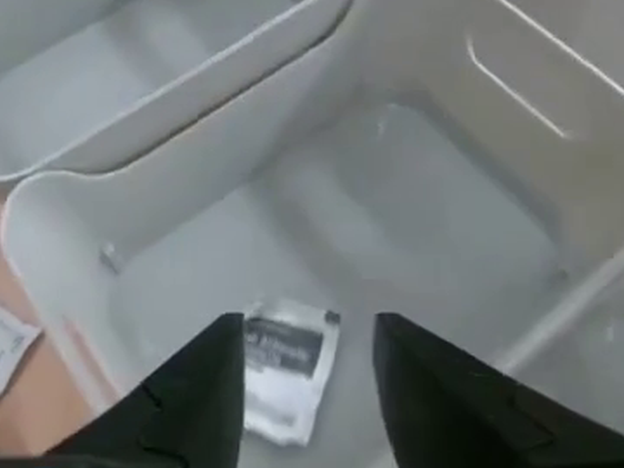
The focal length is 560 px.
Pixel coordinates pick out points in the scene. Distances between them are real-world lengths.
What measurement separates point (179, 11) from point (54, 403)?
21.8 cm

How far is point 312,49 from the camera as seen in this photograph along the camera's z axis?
0.751 feet

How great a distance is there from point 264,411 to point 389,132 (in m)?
0.145

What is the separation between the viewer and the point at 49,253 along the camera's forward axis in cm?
19.0

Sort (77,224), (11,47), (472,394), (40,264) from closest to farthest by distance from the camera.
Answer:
(472,394) → (40,264) → (77,224) → (11,47)

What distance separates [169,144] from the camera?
0.691 ft

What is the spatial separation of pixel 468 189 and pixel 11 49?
246 mm

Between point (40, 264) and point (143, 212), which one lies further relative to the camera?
point (143, 212)

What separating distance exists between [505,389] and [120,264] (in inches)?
7.98

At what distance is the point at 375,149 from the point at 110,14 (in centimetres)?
17.2

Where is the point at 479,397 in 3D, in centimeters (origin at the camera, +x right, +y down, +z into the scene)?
(2.0, 2.0, 7.2)

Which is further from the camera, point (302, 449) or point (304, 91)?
point (304, 91)

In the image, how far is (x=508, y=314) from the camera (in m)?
0.243

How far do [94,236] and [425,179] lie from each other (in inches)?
5.97

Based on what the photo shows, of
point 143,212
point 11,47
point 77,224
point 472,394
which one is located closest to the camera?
point 472,394

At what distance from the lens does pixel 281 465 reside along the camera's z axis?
0.217m

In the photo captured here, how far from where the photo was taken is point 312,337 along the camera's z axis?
9.30 inches

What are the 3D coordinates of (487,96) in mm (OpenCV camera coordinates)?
(71, -56, 237)

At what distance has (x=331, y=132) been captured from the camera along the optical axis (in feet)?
0.918

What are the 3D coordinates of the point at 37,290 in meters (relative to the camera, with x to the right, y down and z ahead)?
(-0.083, 0.017, 0.162)

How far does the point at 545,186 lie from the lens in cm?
24.3

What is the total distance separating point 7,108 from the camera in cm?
28.4

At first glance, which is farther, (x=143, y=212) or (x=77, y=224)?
(x=143, y=212)
